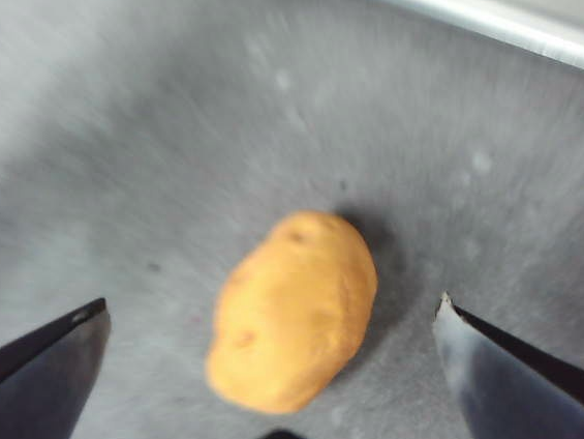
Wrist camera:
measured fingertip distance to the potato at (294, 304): 0.06 m.
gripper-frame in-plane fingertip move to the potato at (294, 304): Right: 0.01 m and down: 0.03 m.
